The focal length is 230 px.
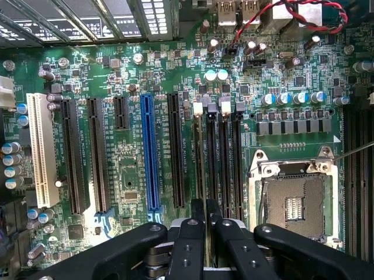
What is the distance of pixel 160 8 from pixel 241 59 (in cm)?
7.9

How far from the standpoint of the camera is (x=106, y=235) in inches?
6.83

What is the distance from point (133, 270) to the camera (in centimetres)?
9.5

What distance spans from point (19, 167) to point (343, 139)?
0.869 ft

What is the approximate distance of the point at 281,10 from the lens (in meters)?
0.155

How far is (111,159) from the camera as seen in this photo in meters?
0.186

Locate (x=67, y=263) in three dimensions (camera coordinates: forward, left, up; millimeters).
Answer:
(77, 40, -41)

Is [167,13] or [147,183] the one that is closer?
[167,13]

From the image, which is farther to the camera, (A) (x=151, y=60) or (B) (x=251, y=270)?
(A) (x=151, y=60)

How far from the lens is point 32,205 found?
18.0cm

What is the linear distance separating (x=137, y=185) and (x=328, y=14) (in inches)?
8.04

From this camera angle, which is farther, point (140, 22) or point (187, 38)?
point (187, 38)

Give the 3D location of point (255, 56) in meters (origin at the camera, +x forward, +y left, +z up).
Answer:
(0.183, -0.055, 0.069)

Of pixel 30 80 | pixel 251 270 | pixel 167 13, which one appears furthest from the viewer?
pixel 30 80

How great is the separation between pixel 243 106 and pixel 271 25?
6.3cm

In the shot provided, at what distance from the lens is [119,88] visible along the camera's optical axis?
183 millimetres

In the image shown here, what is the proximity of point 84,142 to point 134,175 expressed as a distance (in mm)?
49

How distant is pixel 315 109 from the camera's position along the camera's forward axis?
188mm

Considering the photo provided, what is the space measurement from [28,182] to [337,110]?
0.260 metres

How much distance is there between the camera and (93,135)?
0.580 ft

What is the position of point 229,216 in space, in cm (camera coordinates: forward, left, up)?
(18.7, -3.5, -6.0)

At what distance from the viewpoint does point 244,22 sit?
16.7cm

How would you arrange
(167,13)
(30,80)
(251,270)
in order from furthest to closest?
(30,80) → (167,13) → (251,270)
